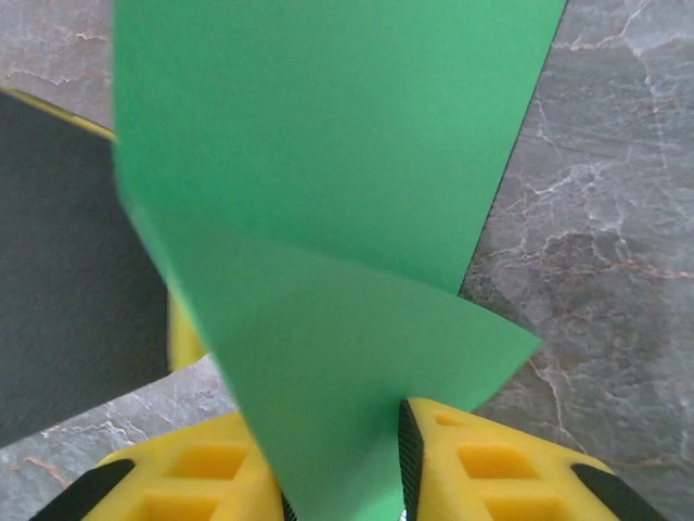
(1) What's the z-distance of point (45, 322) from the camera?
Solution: I'd estimate 6.4 centimeters.
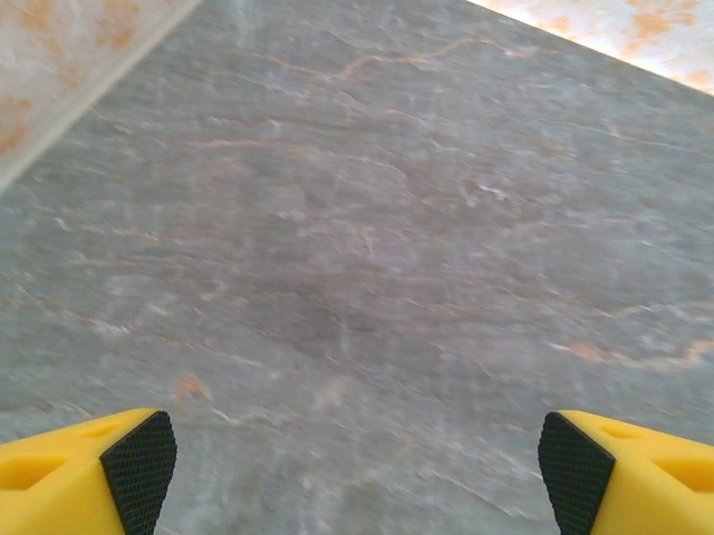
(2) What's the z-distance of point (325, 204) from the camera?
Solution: I'd estimate 30.4 centimeters.
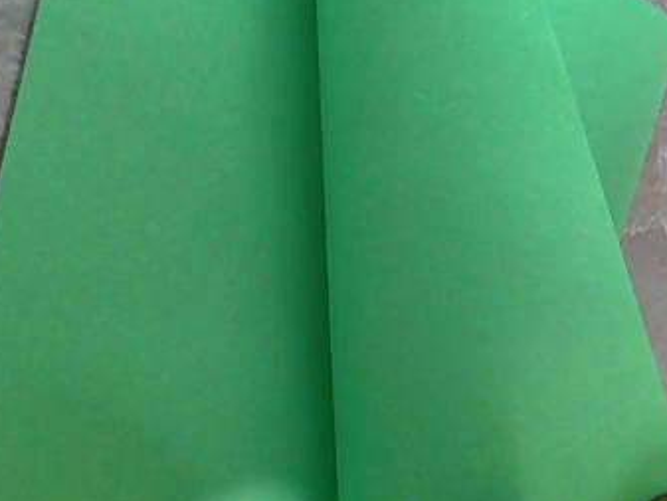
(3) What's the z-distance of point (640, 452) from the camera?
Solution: I'd estimate 8.7 centimeters.
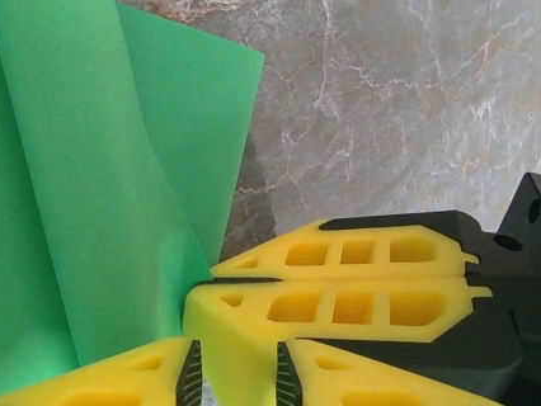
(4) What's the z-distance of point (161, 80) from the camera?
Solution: I'd estimate 10.7 centimeters.
